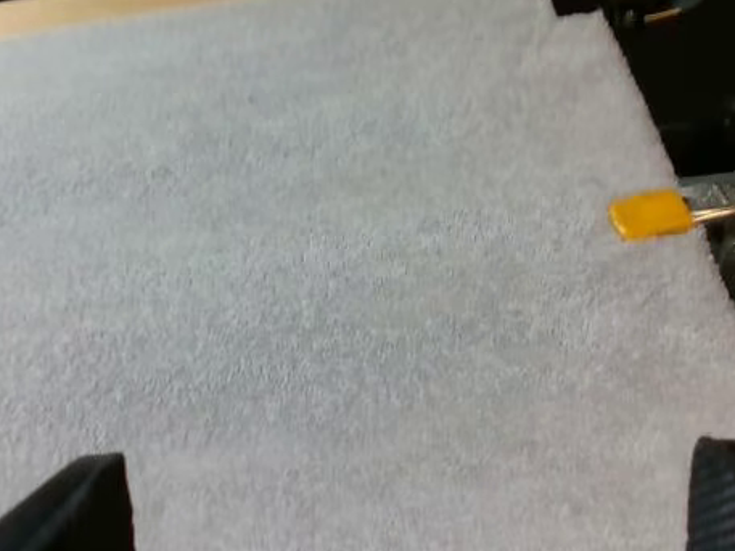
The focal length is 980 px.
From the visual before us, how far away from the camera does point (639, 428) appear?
0.403m

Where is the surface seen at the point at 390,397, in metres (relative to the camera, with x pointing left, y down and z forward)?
(-0.010, 0.054, 0.434)

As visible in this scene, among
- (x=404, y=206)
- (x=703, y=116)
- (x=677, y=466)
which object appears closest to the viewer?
(x=677, y=466)

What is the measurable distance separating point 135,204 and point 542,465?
288 mm

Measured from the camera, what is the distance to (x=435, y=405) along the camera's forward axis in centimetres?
42.6

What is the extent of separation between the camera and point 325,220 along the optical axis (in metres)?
0.526

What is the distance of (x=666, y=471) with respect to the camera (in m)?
0.386

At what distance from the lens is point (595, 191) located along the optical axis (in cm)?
50.9

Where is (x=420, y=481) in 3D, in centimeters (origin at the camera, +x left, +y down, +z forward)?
(-2.2, 8.4, 40.0)

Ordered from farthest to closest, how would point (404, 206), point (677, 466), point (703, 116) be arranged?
point (703, 116)
point (404, 206)
point (677, 466)

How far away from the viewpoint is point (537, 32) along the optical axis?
24.52 inches

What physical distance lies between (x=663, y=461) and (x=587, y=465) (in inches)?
1.15

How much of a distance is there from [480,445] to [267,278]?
0.152 m

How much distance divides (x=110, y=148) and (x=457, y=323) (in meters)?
0.270

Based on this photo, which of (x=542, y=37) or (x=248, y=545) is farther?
(x=542, y=37)

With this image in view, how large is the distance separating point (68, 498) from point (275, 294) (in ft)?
1.301

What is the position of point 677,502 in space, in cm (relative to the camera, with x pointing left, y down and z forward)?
(-11.8, 8.7, 37.5)

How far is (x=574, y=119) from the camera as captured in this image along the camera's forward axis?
555 millimetres

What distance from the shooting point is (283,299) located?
0.488 meters

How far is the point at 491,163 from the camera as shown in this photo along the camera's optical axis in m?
0.538

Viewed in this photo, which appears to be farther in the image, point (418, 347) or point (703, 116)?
point (703, 116)

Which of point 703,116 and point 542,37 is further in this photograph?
point 703,116

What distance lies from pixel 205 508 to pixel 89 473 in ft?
1.045
